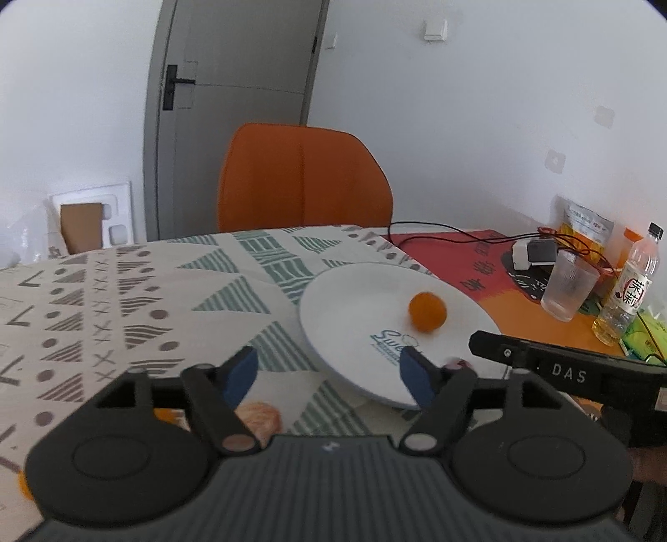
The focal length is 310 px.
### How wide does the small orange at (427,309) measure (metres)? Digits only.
0.039

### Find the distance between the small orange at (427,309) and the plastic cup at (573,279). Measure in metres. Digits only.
0.294

